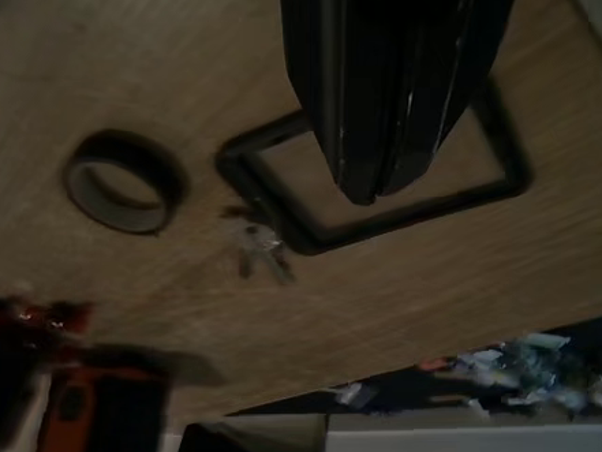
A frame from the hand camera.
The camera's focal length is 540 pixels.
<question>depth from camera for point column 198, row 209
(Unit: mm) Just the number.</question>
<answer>264</answer>
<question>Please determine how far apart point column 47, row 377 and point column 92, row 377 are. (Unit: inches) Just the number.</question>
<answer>2</answer>
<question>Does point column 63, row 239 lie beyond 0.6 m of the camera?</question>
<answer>no</answer>
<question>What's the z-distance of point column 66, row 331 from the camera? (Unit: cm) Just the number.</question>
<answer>37</answer>
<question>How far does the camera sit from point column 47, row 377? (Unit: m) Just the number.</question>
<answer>0.43</answer>
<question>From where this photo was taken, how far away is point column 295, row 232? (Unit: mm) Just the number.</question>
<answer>257</answer>
